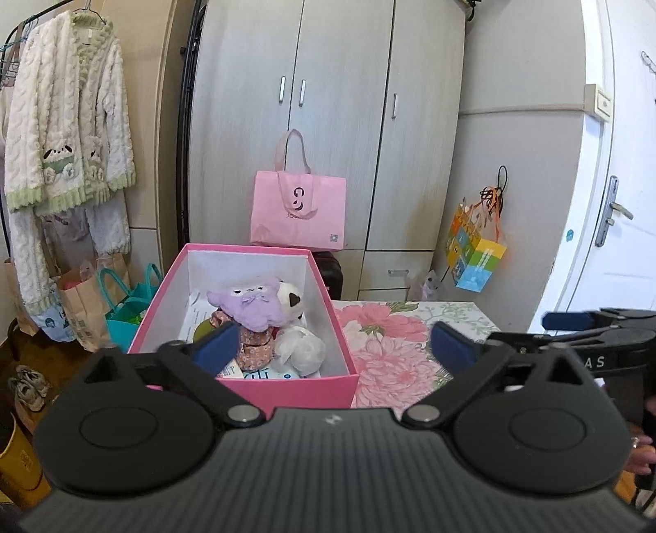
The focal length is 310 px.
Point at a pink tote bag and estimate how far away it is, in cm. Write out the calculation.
Pixel: (297, 210)
Opposite edges: (255, 184), (345, 193)
Size in pixels = sqrt((345 - 255)**2 + (193 - 184)**2) = 90 px
Actual size ~ 30.8 cm
Distance from the camera = focal length * actual size / size in pixels = 310 * 30.8 / 90 = 106.1 cm
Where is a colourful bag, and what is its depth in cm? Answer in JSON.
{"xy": [472, 256], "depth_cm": 88.6}
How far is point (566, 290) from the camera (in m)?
0.705
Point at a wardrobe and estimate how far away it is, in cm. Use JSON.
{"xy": [365, 76], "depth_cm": 98.4}
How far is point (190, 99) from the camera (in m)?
0.970
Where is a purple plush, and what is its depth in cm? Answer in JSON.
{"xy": [256, 308], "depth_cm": 34.6}
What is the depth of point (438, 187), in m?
1.220
